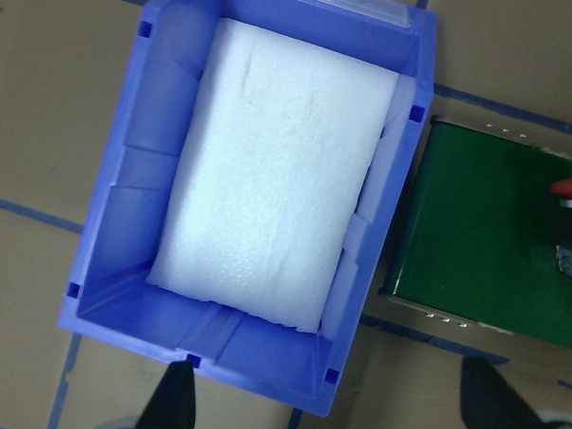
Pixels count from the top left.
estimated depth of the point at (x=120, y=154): 0.303 m
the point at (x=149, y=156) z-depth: 0.345 m
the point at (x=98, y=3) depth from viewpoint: 0.436 m
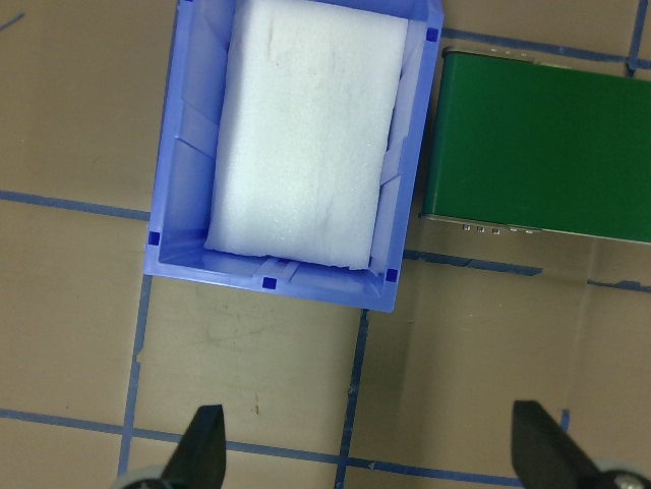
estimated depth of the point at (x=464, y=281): 0.516 m
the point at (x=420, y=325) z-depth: 0.518 m
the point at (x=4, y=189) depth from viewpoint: 0.502 m
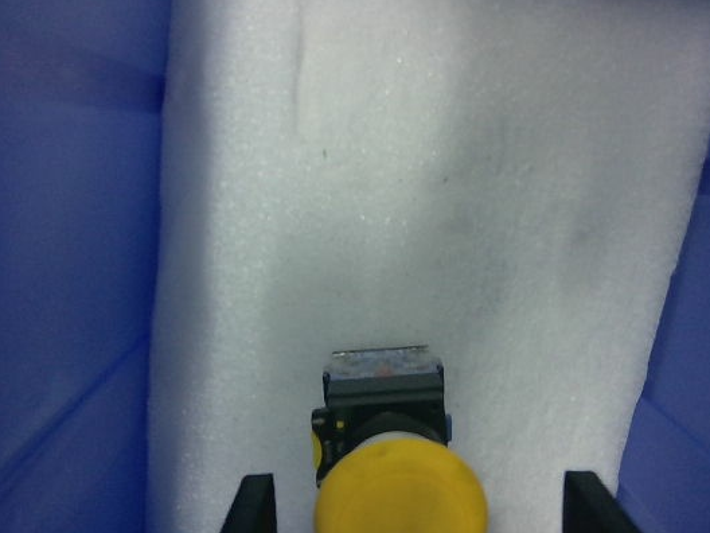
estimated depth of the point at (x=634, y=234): 0.203 m
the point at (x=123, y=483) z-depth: 0.198 m
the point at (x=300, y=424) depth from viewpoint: 0.212 m
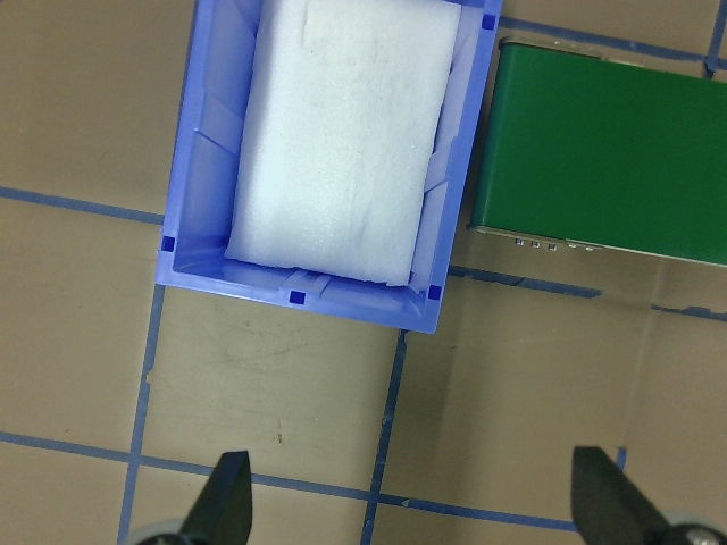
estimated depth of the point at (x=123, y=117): 0.494 m
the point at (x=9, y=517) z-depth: 0.523 m
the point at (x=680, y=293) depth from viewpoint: 0.519 m
